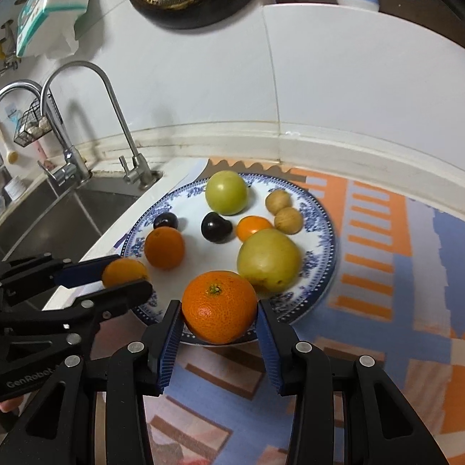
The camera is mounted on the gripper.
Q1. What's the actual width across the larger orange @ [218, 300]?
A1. Roughly 3.9 cm.

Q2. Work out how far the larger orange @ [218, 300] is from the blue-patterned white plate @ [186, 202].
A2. Roughly 18.6 cm.

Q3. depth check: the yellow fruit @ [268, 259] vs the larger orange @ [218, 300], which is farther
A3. The yellow fruit.

